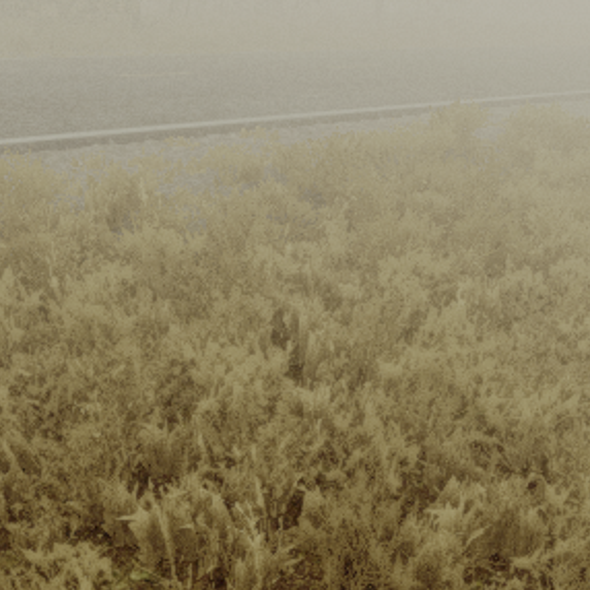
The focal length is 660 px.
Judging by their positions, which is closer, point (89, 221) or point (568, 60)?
point (89, 221)

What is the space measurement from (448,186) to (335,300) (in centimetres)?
259

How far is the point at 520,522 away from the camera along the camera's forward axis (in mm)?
3152

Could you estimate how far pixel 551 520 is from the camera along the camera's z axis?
3.13m

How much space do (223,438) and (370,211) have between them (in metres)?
3.99

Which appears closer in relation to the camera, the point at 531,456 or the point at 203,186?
the point at 531,456

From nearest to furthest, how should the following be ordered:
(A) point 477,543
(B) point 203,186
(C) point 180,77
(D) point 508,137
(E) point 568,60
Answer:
(A) point 477,543, (B) point 203,186, (D) point 508,137, (C) point 180,77, (E) point 568,60

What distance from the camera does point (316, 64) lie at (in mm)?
15785

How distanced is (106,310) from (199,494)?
5.66 feet

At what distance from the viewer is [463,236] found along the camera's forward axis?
6.34 metres

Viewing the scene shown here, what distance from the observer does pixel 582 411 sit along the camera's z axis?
4.00 m

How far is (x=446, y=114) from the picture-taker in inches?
393

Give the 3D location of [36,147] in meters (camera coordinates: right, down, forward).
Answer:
(-3.41, -1.92, 8.79)

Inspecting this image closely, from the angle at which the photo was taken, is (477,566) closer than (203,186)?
Yes

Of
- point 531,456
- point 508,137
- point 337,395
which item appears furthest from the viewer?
point 508,137

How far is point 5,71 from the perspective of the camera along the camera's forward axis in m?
12.8

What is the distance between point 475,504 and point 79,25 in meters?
19.4

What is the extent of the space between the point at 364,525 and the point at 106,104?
949 centimetres

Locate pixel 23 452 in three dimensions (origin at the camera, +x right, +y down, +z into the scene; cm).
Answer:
(-148, 87, 355)

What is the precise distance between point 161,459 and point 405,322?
2213 millimetres

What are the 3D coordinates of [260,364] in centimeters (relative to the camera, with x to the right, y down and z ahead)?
(-19, 40, 374)

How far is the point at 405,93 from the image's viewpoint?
13.3 meters

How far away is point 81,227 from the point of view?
5.91 m
